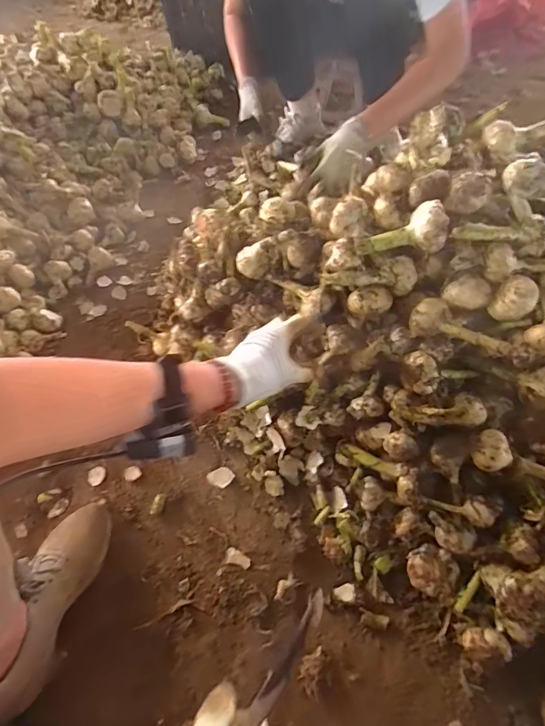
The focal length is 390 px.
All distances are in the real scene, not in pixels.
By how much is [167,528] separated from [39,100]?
1.119 meters

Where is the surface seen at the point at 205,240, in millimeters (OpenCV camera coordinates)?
(-118, -216, 687)

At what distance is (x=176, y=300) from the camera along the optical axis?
735 millimetres

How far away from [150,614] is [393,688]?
33.2 cm

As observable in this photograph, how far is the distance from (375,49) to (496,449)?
1190 mm

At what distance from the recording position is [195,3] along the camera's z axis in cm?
128.7

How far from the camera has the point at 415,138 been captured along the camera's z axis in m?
0.552

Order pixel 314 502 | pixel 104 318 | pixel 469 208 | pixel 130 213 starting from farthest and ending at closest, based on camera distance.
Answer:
1. pixel 130 213
2. pixel 104 318
3. pixel 314 502
4. pixel 469 208

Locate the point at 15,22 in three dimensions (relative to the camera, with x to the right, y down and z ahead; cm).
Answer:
(-126.7, -168.3, 191.7)

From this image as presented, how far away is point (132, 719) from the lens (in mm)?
500

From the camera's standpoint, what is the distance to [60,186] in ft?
3.040

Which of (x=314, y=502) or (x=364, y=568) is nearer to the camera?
(x=364, y=568)

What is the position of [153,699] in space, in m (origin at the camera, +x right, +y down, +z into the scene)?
(-0.156, 0.443, 0.511)

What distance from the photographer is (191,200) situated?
1.026 m

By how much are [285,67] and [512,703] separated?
1.395m

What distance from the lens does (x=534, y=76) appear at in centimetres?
142.4

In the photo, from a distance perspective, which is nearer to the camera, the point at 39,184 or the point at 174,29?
the point at 39,184

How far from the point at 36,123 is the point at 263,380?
1.084 m

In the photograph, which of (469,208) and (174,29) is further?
(174,29)

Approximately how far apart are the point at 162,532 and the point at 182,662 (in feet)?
0.556

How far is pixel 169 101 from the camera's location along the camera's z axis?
1.151 meters

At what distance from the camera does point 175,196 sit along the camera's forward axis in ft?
3.425

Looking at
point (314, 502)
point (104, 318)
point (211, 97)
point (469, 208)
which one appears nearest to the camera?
point (469, 208)
